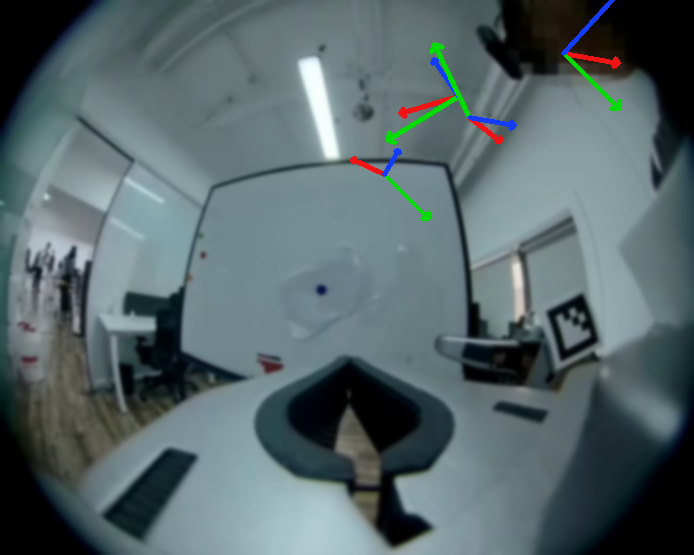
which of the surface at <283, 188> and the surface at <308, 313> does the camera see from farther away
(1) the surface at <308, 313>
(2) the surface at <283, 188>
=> 2
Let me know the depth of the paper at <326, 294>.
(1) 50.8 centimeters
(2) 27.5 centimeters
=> 1
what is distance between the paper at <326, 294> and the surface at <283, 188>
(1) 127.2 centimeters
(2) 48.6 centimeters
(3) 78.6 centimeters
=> 2
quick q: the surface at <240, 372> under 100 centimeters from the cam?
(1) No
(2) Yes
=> 2
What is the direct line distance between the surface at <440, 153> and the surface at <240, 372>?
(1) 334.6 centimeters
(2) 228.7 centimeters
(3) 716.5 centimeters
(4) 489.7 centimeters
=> 1
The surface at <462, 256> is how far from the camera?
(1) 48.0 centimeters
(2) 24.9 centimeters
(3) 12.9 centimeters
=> 1
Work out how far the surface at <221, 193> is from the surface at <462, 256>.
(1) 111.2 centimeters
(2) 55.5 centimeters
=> 1
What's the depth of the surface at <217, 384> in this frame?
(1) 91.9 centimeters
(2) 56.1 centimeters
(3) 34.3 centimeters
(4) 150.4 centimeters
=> 4
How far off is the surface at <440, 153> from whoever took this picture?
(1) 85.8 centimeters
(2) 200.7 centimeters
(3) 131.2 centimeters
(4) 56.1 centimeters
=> 2
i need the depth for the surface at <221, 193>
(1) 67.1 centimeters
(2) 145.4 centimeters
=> 1
